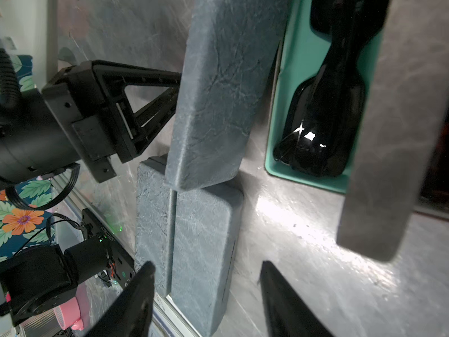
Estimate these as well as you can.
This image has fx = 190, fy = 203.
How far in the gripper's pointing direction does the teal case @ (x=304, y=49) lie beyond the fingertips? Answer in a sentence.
The remaining forward travel before the fingers are even with the teal case @ (x=304, y=49) is 9.2 centimeters.
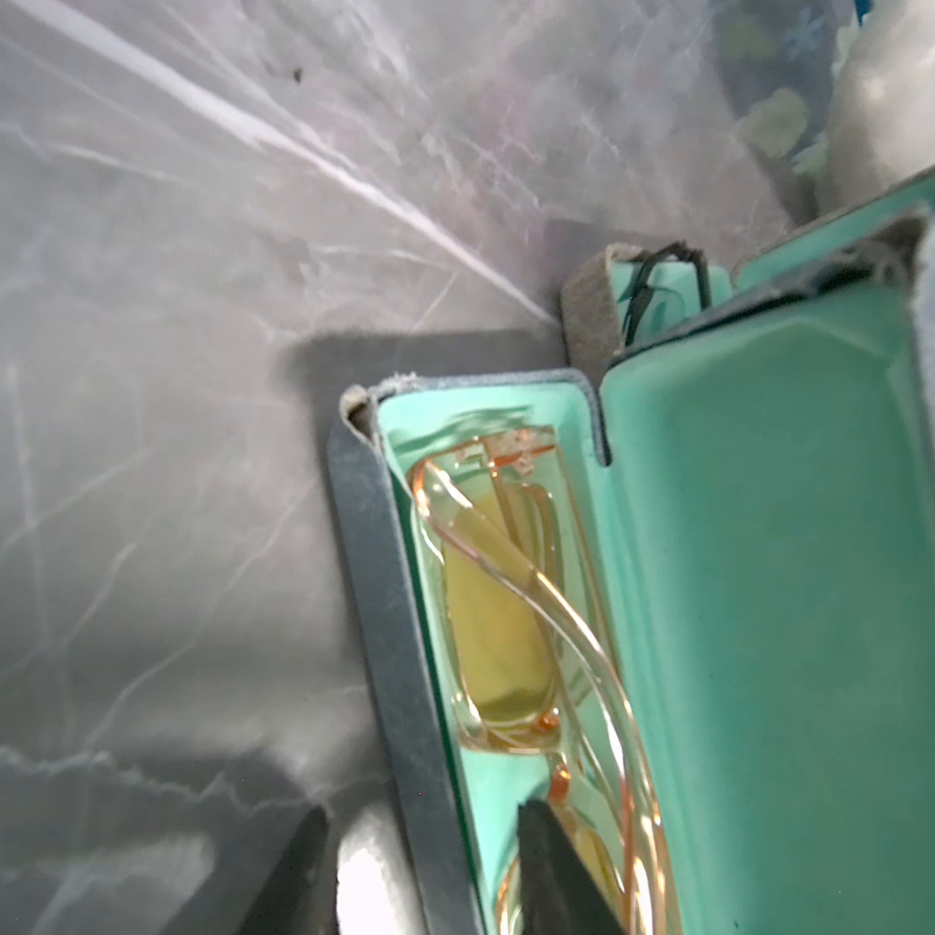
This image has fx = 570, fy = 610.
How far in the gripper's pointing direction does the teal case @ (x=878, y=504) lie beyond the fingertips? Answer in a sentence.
The remaining forward travel before the fingers are even with the teal case @ (x=878, y=504) is 0.9 centimeters.
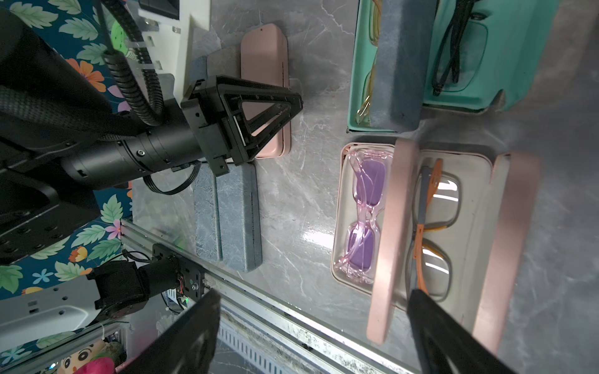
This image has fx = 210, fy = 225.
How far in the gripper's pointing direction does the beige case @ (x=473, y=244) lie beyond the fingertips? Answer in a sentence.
The remaining forward travel before the fingers are even with the beige case @ (x=473, y=244) is 8.9 centimeters.
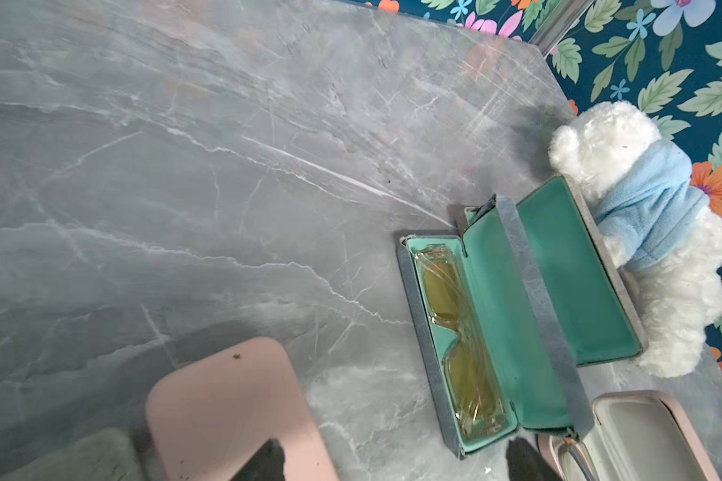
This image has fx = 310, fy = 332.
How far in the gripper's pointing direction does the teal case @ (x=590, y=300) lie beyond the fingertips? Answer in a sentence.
The remaining forward travel before the fingers are even with the teal case @ (x=590, y=300) is 17.8 centimeters.
